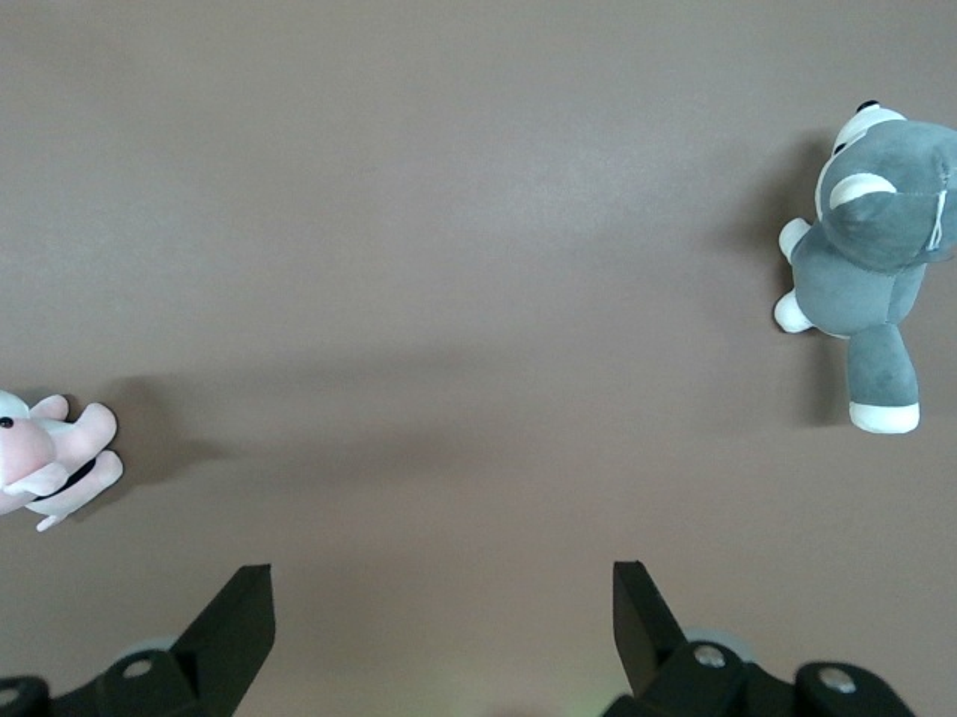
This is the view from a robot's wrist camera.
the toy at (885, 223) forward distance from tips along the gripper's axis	27.9 centimetres
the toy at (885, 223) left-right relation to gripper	right
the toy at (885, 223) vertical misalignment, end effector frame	13.1 centimetres up
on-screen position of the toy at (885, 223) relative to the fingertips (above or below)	above
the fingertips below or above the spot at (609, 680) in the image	above
